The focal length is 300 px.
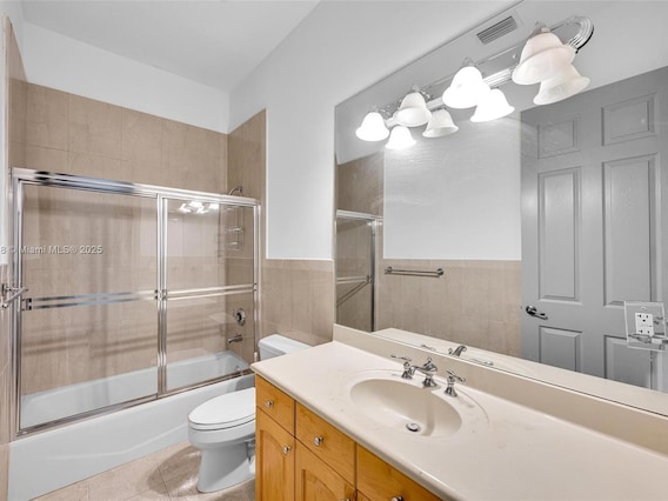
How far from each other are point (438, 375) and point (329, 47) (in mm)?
1784

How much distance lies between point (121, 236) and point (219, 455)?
1603mm

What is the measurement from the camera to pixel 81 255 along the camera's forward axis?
1996 mm

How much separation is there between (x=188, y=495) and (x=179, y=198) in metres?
1.79

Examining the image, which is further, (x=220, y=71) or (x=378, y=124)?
(x=220, y=71)

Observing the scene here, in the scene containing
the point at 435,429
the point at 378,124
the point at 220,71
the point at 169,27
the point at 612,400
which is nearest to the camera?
the point at 612,400

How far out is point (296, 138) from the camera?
6.31 feet

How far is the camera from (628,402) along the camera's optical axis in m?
0.78

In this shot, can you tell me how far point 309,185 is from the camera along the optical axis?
1823mm

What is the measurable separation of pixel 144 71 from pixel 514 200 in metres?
2.81

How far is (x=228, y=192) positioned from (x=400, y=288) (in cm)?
204

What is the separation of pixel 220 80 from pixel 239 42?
0.57 meters

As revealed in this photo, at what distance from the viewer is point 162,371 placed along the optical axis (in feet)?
6.80

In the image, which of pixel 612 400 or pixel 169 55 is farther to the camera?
pixel 169 55

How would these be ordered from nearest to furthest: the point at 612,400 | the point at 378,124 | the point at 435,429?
the point at 612,400, the point at 435,429, the point at 378,124

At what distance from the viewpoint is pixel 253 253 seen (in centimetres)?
235

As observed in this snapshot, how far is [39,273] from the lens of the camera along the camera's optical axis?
1.77 meters

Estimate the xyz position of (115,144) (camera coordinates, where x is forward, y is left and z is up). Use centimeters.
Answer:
(222, 167, 81)

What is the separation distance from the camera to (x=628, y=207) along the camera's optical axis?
0.79 metres

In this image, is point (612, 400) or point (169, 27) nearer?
point (612, 400)

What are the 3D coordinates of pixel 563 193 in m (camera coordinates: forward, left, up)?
(0.89, -0.68, 0.17)

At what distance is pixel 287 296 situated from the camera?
6.58 ft

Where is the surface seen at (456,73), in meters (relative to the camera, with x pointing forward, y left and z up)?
(1.13, -0.46, 0.67)
